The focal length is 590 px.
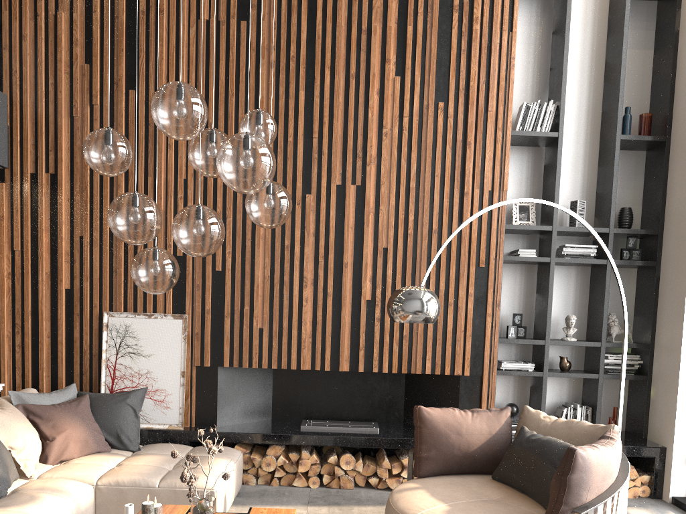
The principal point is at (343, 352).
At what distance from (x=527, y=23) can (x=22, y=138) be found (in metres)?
4.62

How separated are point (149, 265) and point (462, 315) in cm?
300

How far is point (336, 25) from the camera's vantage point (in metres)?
4.94

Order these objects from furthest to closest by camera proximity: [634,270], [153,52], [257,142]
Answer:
1. [634,270]
2. [153,52]
3. [257,142]

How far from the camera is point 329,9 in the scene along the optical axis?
16.1 ft

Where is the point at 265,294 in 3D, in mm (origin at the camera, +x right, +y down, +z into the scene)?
(-673, -507, 5099)

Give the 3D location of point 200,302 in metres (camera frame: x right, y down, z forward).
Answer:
(-1.24, -0.44, 5.10)

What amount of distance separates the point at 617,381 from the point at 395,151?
10.0 feet

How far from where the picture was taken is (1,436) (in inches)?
150

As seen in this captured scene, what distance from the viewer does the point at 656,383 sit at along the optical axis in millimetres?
5260

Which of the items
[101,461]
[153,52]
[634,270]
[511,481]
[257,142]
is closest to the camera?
[257,142]

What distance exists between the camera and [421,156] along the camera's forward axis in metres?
5.03

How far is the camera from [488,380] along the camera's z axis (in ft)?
17.0

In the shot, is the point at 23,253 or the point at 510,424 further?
the point at 23,253

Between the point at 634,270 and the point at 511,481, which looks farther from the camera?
the point at 634,270

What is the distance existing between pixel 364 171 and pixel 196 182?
1.45 m

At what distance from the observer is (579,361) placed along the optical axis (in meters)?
5.67

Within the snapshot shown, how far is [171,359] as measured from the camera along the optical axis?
16.7 feet

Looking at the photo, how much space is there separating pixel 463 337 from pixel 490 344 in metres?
0.25

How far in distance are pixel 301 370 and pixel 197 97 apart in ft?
11.6

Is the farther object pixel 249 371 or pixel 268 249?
pixel 249 371

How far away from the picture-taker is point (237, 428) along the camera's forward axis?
519 cm

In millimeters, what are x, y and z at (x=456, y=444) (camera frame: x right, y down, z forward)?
(793, 645, 4093)
